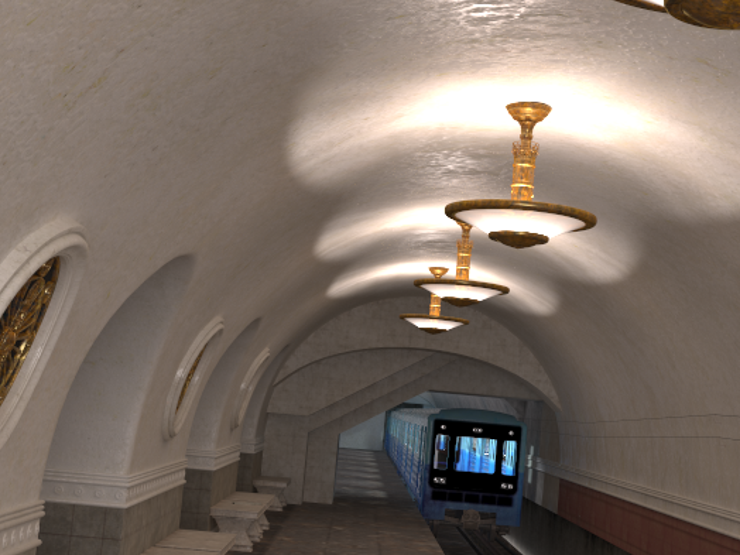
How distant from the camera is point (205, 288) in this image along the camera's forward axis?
1003cm

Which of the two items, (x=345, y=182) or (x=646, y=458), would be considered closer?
(x=345, y=182)

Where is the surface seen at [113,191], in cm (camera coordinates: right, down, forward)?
(-122, -41, 597)

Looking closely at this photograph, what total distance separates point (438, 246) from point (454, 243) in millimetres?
355

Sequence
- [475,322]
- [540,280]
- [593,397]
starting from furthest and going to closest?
[475,322], [593,397], [540,280]

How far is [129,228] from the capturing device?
670 cm

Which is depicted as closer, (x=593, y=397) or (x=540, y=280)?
(x=540, y=280)

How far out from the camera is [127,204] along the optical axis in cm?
633

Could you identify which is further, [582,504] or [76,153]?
[582,504]

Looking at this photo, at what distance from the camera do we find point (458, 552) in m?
28.5

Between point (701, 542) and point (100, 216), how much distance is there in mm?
9452

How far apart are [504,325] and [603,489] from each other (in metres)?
4.29

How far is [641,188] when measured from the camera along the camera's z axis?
978 cm

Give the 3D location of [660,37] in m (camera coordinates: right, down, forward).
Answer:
(1.53, -1.26, 6.56)

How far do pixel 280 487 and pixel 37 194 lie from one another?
57.4 feet

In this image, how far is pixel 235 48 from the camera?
5.51m

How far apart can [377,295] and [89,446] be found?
12002 mm

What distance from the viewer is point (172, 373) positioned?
10.8 m

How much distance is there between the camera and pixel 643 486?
53.7 ft

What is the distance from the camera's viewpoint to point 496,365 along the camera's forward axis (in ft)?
74.0

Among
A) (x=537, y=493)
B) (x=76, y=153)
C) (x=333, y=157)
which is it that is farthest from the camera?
(x=537, y=493)

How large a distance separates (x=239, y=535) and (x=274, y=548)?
729 millimetres

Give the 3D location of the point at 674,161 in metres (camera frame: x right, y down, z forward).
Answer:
(2.13, -0.81, 8.73)
